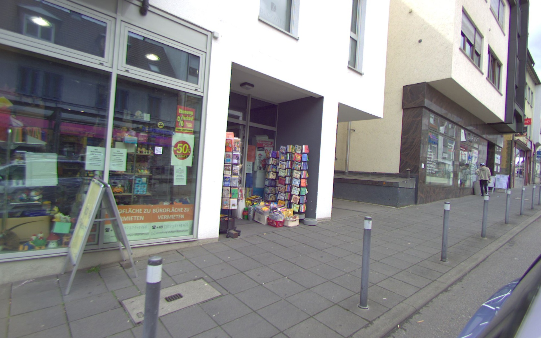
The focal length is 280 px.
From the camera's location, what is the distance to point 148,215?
757 centimetres

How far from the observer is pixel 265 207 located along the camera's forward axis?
6375mm

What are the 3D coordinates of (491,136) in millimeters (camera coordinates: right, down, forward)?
(13074, -1639, 16292)

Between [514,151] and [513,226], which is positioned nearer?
[513,226]

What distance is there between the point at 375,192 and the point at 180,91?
26.2 feet

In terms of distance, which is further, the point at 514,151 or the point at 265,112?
the point at 514,151

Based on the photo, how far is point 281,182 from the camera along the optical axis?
703 cm

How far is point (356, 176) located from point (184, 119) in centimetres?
839

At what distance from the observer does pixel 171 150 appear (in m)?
4.35

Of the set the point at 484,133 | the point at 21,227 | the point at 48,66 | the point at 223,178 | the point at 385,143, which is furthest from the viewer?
the point at 484,133

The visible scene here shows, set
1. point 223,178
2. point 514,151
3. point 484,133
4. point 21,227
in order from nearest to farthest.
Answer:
point 223,178 → point 21,227 → point 484,133 → point 514,151

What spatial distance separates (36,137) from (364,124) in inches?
447

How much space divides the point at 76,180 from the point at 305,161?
5587mm

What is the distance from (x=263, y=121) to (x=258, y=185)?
1.93 meters

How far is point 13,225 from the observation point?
6200 millimetres

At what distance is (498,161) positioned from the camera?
18050 millimetres

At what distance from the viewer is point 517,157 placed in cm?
2150

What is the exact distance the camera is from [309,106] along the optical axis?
7.04 m

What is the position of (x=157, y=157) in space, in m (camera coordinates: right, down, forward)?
(-1.63, -0.13, 4.17)

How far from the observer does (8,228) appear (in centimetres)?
597

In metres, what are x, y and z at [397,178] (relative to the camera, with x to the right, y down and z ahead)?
(4.85, 0.48, 10.36)

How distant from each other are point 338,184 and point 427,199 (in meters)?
3.36

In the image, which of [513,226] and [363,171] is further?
[363,171]
